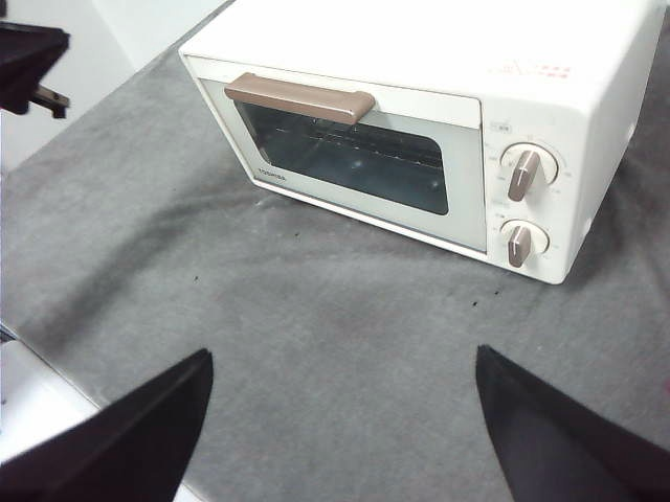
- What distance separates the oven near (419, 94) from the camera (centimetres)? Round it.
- It's about 32cm away.
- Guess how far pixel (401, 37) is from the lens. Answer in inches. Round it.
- About 14in.
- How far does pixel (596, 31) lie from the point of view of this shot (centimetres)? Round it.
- 29cm or so.
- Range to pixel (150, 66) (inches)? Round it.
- Roughly 36in from the viewpoint.
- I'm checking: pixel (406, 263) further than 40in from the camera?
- No
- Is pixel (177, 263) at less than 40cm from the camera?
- No
